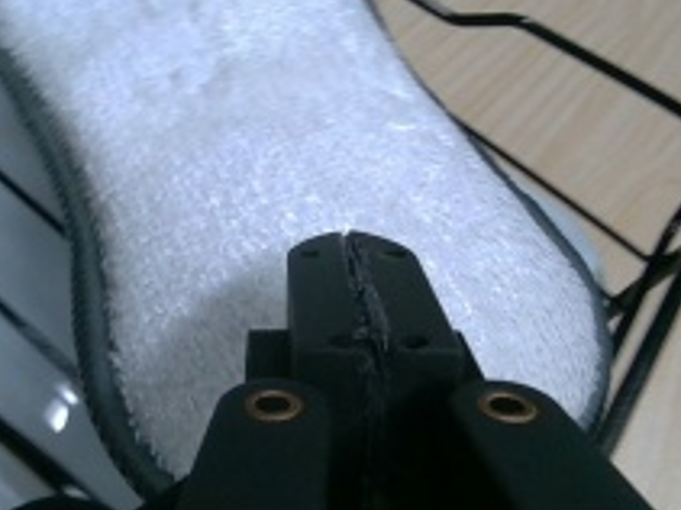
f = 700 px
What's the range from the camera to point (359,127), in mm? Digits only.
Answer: 139
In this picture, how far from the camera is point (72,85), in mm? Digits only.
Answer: 132
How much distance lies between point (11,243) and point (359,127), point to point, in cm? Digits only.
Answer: 8.4
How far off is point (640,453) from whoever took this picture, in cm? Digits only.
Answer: 17.9
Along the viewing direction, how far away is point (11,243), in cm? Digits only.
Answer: 15.5
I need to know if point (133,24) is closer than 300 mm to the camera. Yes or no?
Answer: Yes.
